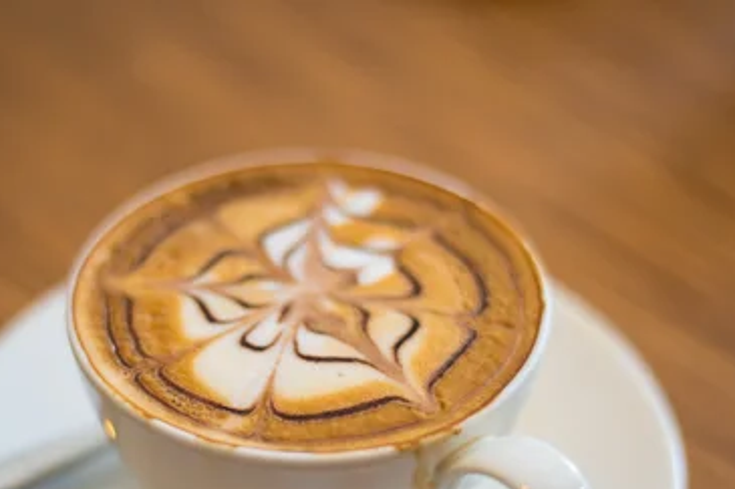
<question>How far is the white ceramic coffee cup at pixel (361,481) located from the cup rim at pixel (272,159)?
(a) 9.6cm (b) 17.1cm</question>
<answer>a</answer>
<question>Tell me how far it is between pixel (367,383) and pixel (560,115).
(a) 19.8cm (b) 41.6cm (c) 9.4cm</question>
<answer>a</answer>
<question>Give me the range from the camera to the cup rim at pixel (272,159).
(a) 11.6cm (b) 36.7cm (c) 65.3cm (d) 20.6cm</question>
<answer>b</answer>
